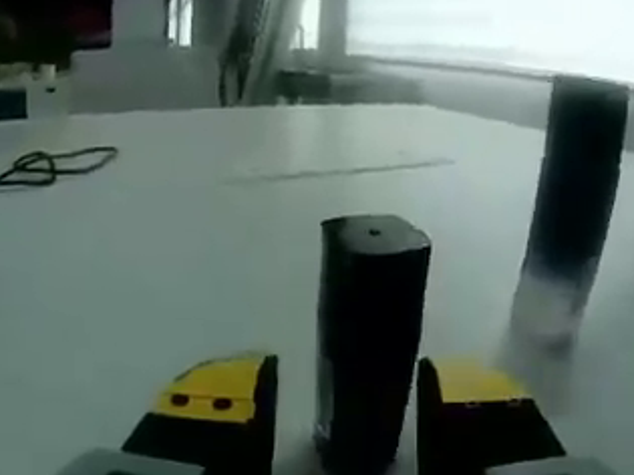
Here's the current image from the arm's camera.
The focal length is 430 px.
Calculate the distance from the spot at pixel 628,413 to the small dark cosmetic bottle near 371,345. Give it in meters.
About 0.124 m, straight-line.
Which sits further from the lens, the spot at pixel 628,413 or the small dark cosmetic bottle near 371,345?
The spot at pixel 628,413 is the farther one.
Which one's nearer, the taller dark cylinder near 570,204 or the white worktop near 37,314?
Should be the taller dark cylinder.
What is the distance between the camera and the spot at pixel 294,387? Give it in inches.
It's 6.4 in away.
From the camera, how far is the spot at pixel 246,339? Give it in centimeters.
Roughly 18.9 cm.
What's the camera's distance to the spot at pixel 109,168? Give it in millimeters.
It's roughly 450 mm from the lens.
